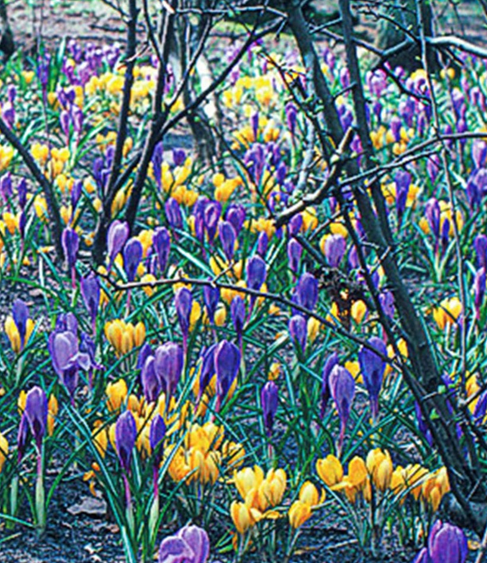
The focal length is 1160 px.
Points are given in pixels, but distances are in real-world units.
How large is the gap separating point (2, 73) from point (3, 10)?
2.07 ft

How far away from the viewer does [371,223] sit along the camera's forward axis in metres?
2.39

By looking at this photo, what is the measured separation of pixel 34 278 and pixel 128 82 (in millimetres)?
848

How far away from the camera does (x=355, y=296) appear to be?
220 centimetres

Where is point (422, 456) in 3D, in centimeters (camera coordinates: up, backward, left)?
(-42, -280, -43)

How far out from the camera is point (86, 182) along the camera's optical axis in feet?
19.1

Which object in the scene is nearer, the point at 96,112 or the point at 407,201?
the point at 407,201

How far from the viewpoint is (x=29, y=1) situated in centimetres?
1034

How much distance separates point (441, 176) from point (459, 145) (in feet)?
0.81

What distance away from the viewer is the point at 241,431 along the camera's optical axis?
9.82 feet

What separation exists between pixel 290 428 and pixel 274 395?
0.47 ft

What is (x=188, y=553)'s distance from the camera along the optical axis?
1711 millimetres

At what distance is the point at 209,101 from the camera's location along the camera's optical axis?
716cm

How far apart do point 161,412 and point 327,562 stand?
0.53 meters

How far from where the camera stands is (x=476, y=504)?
2.53 metres

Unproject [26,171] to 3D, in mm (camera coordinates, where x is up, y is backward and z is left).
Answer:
(588, -6204, 1161)

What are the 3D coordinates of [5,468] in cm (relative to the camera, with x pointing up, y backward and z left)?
(-42, -258, 54)

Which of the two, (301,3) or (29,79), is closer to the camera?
(301,3)

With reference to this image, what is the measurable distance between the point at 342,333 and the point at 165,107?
235 centimetres

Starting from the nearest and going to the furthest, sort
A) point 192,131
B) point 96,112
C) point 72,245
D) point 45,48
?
point 72,245 → point 192,131 → point 96,112 → point 45,48

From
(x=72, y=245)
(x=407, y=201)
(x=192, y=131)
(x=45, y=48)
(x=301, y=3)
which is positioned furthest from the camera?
(x=45, y=48)

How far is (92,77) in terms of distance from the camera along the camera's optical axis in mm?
7665
